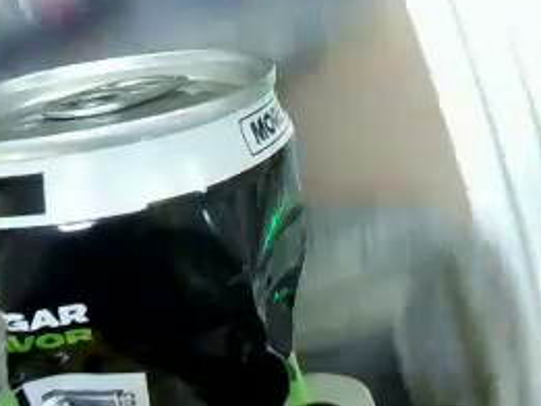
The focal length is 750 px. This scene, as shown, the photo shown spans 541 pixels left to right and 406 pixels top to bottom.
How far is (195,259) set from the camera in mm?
106

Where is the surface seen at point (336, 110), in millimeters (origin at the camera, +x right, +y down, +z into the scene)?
(28, -38, 310)

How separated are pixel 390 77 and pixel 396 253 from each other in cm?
9.3

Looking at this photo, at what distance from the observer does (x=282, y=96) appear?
30.8 centimetres

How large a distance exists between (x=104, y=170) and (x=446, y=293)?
0.242 metres

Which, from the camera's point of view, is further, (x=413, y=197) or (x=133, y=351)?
(x=413, y=197)

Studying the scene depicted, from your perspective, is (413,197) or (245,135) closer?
(245,135)

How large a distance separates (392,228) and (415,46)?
9.9cm

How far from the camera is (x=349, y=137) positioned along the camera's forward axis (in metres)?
0.311

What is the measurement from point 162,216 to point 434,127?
229 mm

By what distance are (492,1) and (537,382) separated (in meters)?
0.251

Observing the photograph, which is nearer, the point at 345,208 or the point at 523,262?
the point at 345,208

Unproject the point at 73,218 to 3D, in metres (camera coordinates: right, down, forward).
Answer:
(-0.026, 0.002, 0.099)

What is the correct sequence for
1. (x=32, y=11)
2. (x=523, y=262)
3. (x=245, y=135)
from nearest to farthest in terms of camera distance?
(x=245, y=135)
(x=32, y=11)
(x=523, y=262)

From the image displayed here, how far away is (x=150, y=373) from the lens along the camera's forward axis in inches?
4.28

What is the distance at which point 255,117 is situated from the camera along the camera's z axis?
0.109 m

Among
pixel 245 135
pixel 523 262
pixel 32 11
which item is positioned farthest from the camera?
pixel 523 262

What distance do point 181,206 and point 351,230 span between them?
0.494 feet

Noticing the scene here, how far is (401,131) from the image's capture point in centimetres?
31.2

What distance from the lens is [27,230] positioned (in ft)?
0.328

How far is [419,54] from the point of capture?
30.9cm

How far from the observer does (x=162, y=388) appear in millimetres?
110

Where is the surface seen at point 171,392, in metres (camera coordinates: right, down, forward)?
(-0.014, 0.029, 0.110)
